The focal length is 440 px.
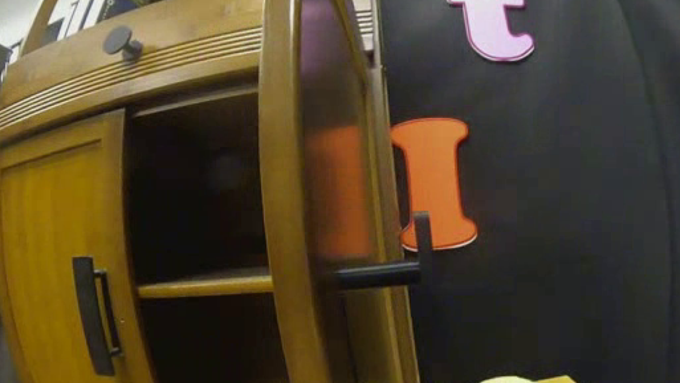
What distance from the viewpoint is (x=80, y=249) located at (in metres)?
0.443

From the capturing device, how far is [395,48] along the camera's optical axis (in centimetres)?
104.1

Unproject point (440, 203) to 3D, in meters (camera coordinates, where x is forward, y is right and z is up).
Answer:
(0.987, 0.238, -0.031)

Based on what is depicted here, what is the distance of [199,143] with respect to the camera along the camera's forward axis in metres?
0.661

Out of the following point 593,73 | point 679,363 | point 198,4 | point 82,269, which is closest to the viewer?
point 82,269

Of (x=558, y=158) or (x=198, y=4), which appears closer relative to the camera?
(x=198, y=4)

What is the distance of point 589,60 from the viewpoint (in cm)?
94.0

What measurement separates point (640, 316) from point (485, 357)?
416 millimetres

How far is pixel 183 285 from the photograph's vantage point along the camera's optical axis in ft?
1.385

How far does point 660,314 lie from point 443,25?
40.40 inches

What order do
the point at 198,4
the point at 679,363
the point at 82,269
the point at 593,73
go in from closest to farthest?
the point at 82,269
the point at 198,4
the point at 679,363
the point at 593,73

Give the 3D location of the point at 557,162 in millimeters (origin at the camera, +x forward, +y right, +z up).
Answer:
(929, 520, 90)

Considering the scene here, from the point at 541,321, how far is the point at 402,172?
538mm

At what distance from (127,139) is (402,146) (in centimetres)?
68.4

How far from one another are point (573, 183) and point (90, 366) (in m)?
1.046

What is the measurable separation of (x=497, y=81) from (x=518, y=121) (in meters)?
0.131

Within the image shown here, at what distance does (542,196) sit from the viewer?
3.047 ft

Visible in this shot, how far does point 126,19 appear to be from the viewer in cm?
48.6

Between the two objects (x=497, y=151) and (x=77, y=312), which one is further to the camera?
(x=497, y=151)

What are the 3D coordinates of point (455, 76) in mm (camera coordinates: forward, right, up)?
(1009, 277, 336)

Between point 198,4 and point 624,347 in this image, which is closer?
point 198,4

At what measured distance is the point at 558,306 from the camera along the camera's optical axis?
886mm

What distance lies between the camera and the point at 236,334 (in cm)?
73.0
